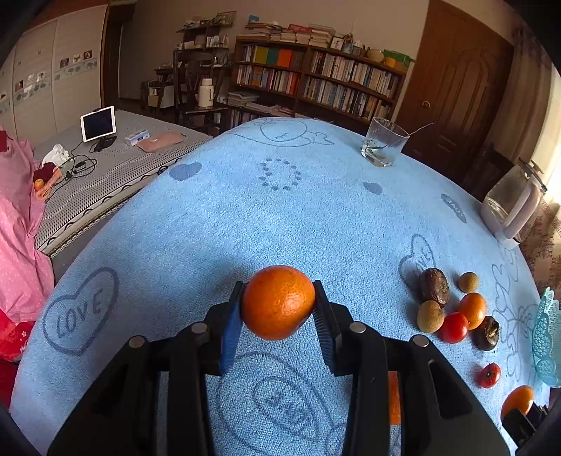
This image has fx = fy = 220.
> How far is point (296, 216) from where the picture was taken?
Roughly 20.0 cm.
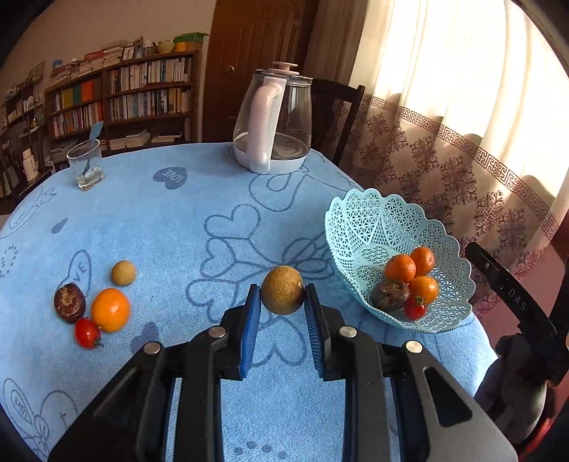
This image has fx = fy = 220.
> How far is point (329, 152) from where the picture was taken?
Roughly 120.6 cm.
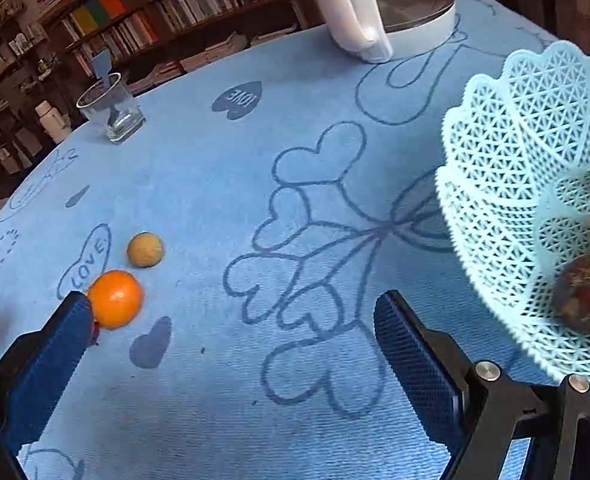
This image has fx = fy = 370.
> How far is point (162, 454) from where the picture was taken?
Roughly 16.2 cm.
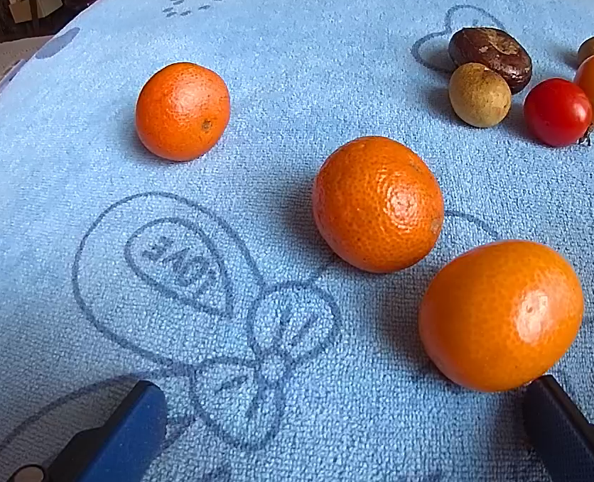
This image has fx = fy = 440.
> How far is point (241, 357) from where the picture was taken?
Roughly 11.7 cm.
